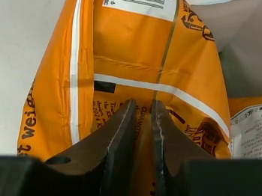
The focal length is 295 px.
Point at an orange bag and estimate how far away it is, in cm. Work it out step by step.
Position in the image: (134, 41)
Edges: (17, 148), (199, 17)
Size in the image = √((199 - 17)² + (148 - 17)²) = 224 px
Real size ≈ 10.8 cm
Depth = focal length · real size / size in the image = 295 · 10.8 / 224 = 14.2 cm
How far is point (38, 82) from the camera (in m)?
0.138
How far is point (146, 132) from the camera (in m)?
0.137
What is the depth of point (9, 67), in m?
0.439
